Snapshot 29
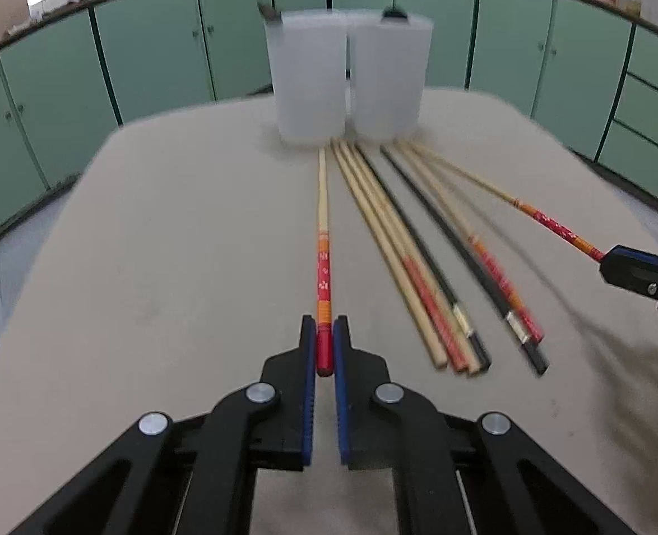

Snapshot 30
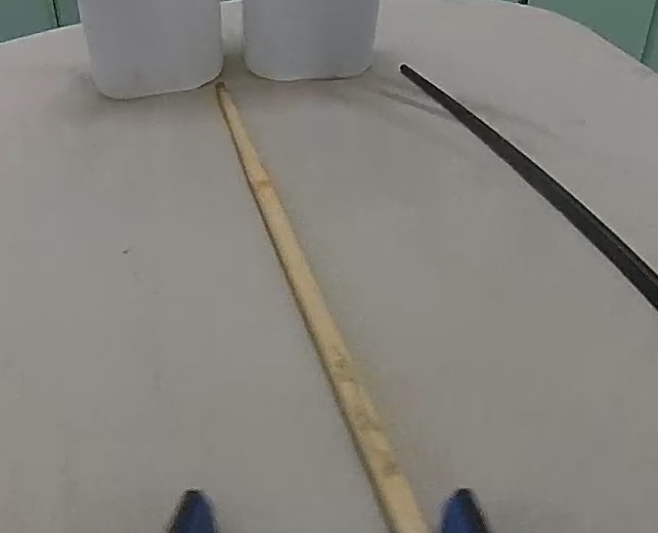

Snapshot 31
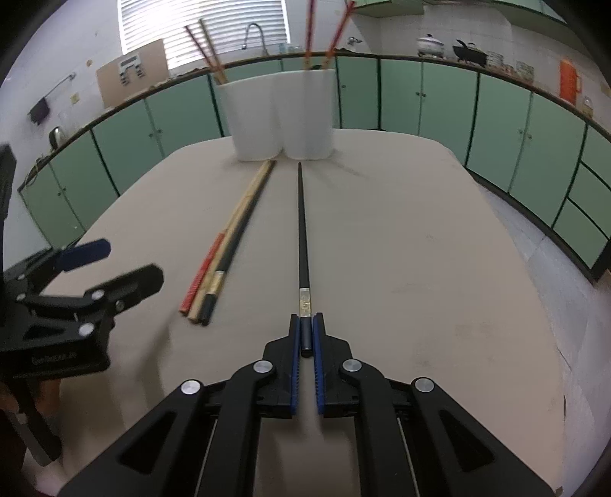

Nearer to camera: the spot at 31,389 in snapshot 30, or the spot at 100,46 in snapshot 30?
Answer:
It looks like the spot at 31,389 in snapshot 30 is nearer.
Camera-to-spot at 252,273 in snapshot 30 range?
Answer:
It's about 0.181 m away.
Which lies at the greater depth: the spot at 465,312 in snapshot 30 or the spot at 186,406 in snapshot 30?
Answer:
Farther: the spot at 465,312 in snapshot 30
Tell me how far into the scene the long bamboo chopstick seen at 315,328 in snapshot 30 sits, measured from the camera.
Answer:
Around 0.159 m.
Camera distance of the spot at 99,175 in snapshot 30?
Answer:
I'd say 0.226 m.
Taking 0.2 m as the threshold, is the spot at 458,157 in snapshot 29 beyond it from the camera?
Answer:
Yes.
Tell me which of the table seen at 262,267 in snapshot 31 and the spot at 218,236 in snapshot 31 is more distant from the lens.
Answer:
The spot at 218,236 in snapshot 31 is further.
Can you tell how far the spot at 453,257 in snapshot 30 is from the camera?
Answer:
0.188 m from the camera.
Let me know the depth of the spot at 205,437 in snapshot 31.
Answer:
The spot at 205,437 in snapshot 31 sits about 0.054 m away.
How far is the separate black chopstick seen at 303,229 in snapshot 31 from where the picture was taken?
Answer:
It's 0.185 m away.
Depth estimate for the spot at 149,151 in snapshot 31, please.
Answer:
1.205 m, roughly.
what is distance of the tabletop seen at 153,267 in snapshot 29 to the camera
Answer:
The camera is 0.220 m from the tabletop seen at 153,267 in snapshot 29.
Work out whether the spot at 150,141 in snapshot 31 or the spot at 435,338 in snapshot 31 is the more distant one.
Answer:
It's the spot at 150,141 in snapshot 31.
